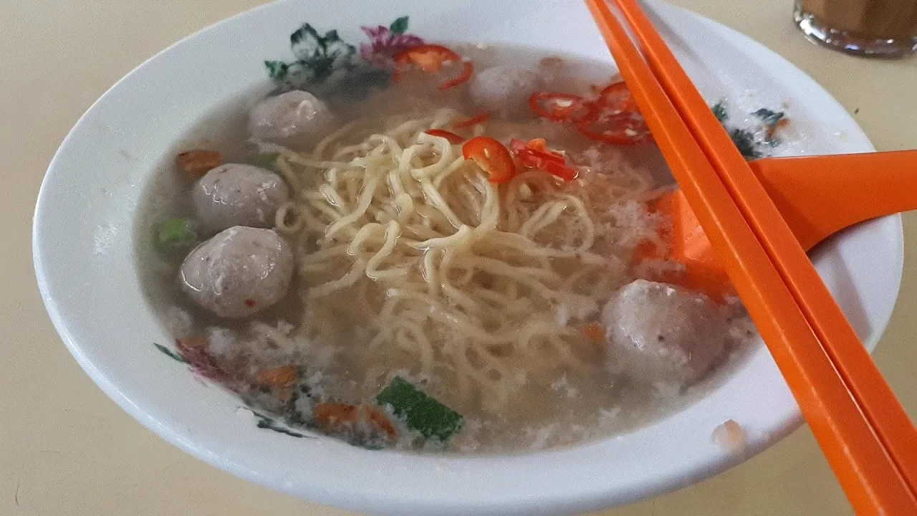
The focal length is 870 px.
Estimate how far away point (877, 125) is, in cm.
28.4
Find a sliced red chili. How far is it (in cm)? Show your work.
Position in the image: (432, 62)
Edge pixels: (395, 56), (473, 71)
Apparent size = sqrt((473 - 395)**2 + (71 - 56)**2) = 79 px
Physical size ~ 2.7 cm
Depth = focal length * physical size / apparent size = 870 * 2.7 / 79 = 29.7 cm
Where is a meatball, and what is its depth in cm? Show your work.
Position in the image: (663, 333)
Edge pixels: (602, 323), (726, 343)
Apparent size = sqrt((726 - 602)**2 + (343 - 323)**2) = 126 px
Physical size ~ 2.9 cm
Depth = focal length * physical size / apparent size = 870 * 2.9 / 126 = 20.0 cm
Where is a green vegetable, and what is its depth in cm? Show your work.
Position in the image: (420, 410)
Edge pixels: (384, 388), (458, 431)
Apparent size = sqrt((458 - 384)**2 + (431 - 388)**2) = 86 px
Physical size ~ 1.9 cm
Depth = focal length * physical size / apparent size = 870 * 1.9 / 86 = 19.2 cm
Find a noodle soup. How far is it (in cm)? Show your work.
Position in the image: (435, 255)
Edge pixels: (142, 223), (743, 310)
Apparent size = sqrt((743 - 142)**2 + (310 - 223)**2) = 607 px
Physical size ~ 16.0 cm
Depth = focal length * physical size / apparent size = 870 * 16.0 / 607 = 22.9 cm
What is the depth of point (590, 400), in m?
0.20
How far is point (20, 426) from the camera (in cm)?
20.2
